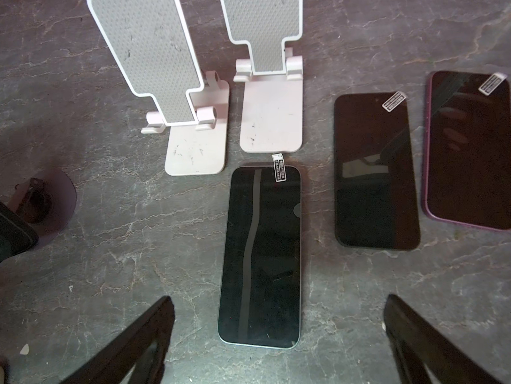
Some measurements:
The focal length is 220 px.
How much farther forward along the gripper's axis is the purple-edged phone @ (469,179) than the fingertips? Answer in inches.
Roughly 4.4 in
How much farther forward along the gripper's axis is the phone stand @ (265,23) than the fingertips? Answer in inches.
Roughly 6.2 in
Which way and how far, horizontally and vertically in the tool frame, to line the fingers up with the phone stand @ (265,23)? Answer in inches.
Left 0.2 in, up 4.7 in
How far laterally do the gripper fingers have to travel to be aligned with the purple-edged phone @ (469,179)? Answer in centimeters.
Right 17.6 cm
